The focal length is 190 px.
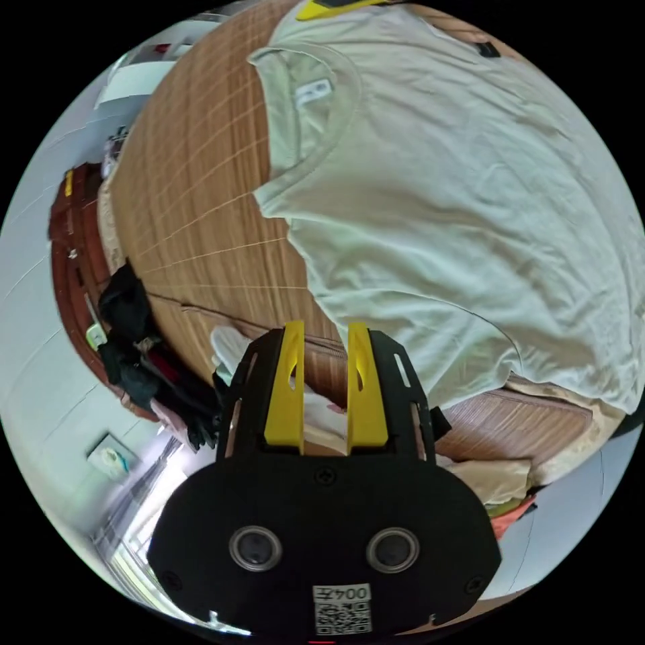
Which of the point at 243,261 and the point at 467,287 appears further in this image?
the point at 243,261

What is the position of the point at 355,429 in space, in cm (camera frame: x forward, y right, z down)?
(6.5, 1.1, 3.8)

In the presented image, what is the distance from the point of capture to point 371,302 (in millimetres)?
210

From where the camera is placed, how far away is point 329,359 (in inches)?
12.28

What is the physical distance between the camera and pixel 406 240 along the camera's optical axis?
0.164 m

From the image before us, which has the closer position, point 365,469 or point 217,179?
point 365,469

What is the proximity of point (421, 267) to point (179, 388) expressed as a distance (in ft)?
3.832

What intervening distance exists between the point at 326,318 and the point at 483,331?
0.202 meters

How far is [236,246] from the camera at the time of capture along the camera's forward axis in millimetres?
282

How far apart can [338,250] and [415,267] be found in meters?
0.085

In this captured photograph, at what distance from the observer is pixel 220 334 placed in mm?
372

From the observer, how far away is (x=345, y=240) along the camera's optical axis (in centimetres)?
19.2

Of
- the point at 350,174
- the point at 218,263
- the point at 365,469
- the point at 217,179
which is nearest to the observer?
the point at 365,469

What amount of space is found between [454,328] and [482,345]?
4.3cm

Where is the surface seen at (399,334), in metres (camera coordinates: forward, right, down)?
(0.215, 0.087, 0.006)

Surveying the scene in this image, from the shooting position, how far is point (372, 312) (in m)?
0.214

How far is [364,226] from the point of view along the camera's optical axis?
174 millimetres

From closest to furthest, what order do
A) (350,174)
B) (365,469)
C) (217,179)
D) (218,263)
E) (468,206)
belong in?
1. (365,469)
2. (468,206)
3. (350,174)
4. (217,179)
5. (218,263)

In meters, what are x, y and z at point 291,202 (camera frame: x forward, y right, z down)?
(0.190, -0.040, -0.146)

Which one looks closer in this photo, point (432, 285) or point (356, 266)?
point (432, 285)

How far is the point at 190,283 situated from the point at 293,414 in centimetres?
51.9

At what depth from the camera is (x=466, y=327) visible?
6.87 inches

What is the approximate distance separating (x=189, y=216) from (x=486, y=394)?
628 mm
